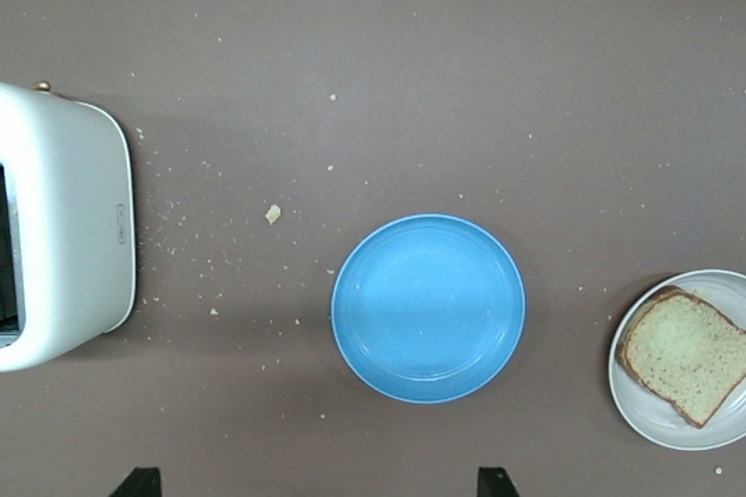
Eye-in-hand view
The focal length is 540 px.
Q1. Would a robot be mistaken if it reported that the toaster appears right of the brown crust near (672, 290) in the camera image?
A: yes
B: no
A1. A

Q2. If motion from the toaster's position to the brown crust's position continued one more equal step, would it end up to the left or right of the brown crust?
A: right
B: left
A2. A

